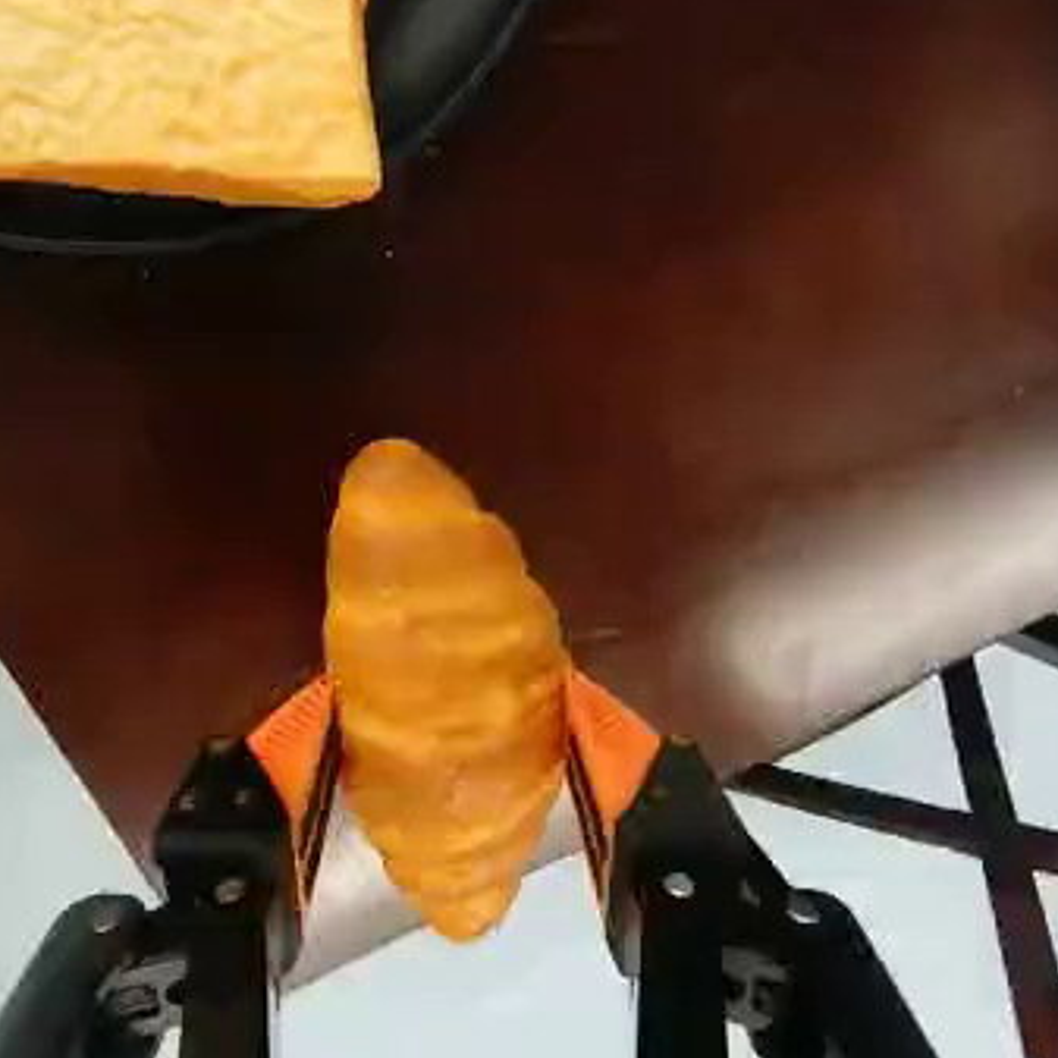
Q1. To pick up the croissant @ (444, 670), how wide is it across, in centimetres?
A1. 5.4 cm

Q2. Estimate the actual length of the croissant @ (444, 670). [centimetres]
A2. 12.6 cm

